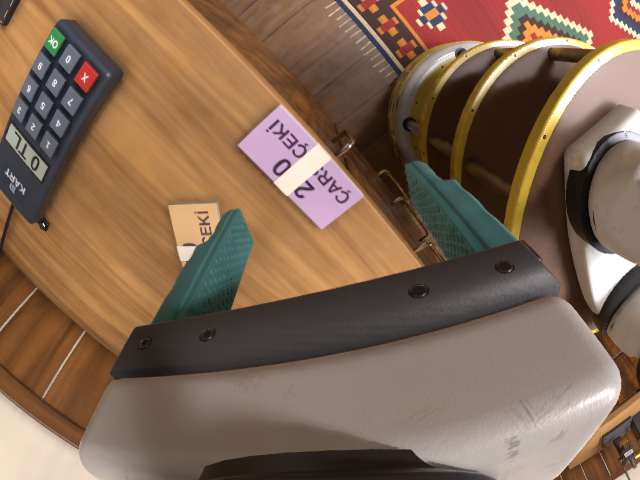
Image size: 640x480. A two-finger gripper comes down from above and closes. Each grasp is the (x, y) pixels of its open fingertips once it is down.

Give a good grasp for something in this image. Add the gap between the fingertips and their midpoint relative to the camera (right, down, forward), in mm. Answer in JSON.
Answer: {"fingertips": [[275, 192], [329, 144]], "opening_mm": 90, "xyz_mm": [-22, -86, 389]}

